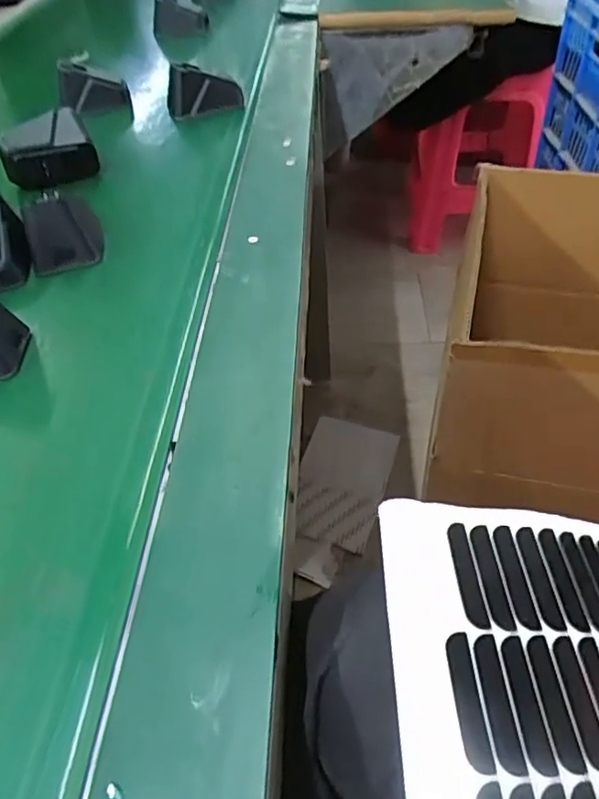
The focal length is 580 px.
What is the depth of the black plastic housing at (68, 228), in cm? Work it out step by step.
Edge pixels: (54, 190), (72, 270)
Real size ≈ 5.1 cm
Size in pixels = √((72 − 54)² + (270 − 190)²) = 82 px
Depth = focal length × real size ÷ size in pixels = 580 × 5.1 ÷ 82 = 36.1 cm
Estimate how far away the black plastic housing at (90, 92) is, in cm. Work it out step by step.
Edge pixels: (58, 92), (130, 92)
Real size ≈ 7.3 cm
Size in pixels = 130 − 58 = 72 px
Depth = focal length × real size ÷ size in pixels = 580 × 7.3 ÷ 72 = 58.8 cm
